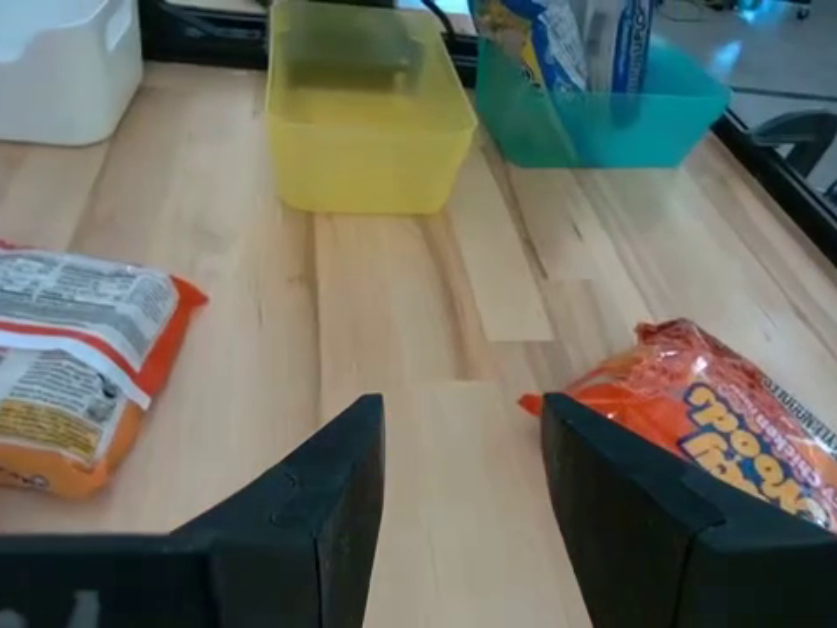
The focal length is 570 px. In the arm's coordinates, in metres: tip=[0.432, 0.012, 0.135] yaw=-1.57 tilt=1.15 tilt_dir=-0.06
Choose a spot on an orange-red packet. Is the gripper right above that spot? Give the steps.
Orange-red packet: at (734, 438)
Spot straight below the gripper: below the image
Error right in the image ≈ 0.145 m
Error up in the image ≈ 0.073 m
Image right, in the arm's axes = (cos(yaw), sin(yaw)) = (cos(-1.57), sin(-1.57)) = (0.001, -1.000)
Image up, in the arm's axes = (-sin(yaw), cos(yaw)) = (1.000, 0.001)
Move = error right × image right + error up × image up = 0.145 × (0.001, -1.000) + 0.073 × (1.000, 0.001) = (0.073, -0.145) m
Goal = tip + move = (0.432, 0.012) + (0.073, -0.145) = (0.505, -0.133) m
Distance to move = √(0.073² + (-0.145)²) = 0.162 m
Lined up (within 0.02 m)? 0.162 ≥ 0.02, so no
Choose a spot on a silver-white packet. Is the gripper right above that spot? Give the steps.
Silver-white packet: at (21, 341)
Spot straight below the gripper: below the image
Error right in the image ≈ -0.159 m
Error up in the image ≈ 0.090 m
Image right, in the arm's axes = (cos(yaw), sin(yaw)) = (cos(-1.57), sin(-1.57)) = (0.001, -1.000)
Image up, in the arm's axes = (-sin(yaw), cos(yaw)) = (1.000, 0.001)
Move = error right × image right + error up × image up = -0.159 × (0.001, -1.000) + 0.090 × (1.000, 0.001) = (0.090, 0.159) m
Goal = tip + move = (0.432, 0.012) + (0.090, 0.159) = (0.522, 0.171) m
Distance to move = √(0.090² + 0.159²) = 0.183 m
Lined up (within 0.02 m)? 0.183 ≥ 0.02, so no
